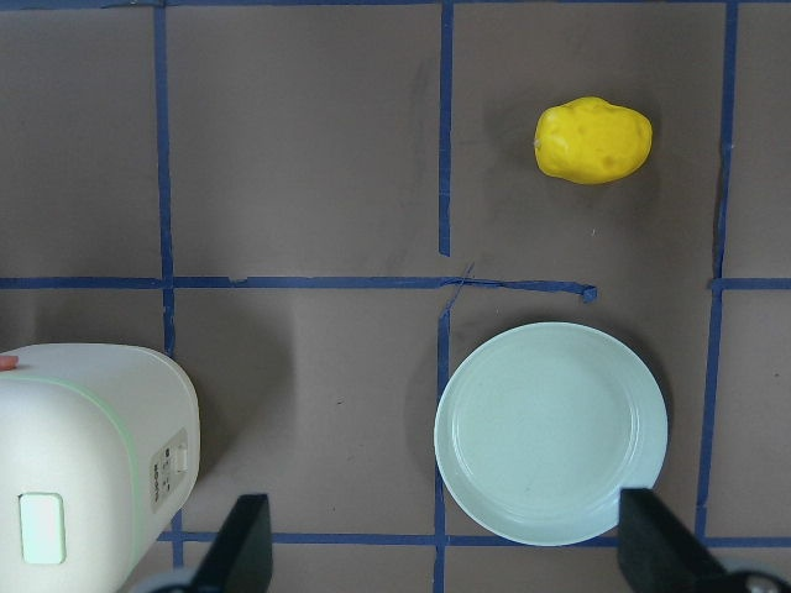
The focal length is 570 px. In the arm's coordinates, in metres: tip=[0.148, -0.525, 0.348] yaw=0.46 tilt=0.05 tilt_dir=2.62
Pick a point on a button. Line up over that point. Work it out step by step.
Button: pixel (40, 509)
Where the gripper would land: (424, 341)
Error right in the picture ~ -0.234 m
Error up in the picture ~ -0.075 m
Picture right, in the arm's axes = (cos(yaw), sin(yaw)) = (cos(0.46), sin(0.46)) = (0.896, 0.444)
Picture up, in the arm's axes = (-sin(yaw), cos(yaw)) = (-0.444, 0.896)
Move = error right * picture right + error up * picture up = -0.234 * (0.896, 0.444) + (-0.075) * (-0.444, 0.896) = (-0.176, -0.171) m
New position = tip + move = (0.148, -0.525) + (-0.176, -0.171) = (-0.028, -0.696) m
Distance to move = sqrt((-0.176)**2 + (-0.171)**2) = 0.245 m
Lined up already (within 0.02 m)? 0.245 >= 0.02, so no
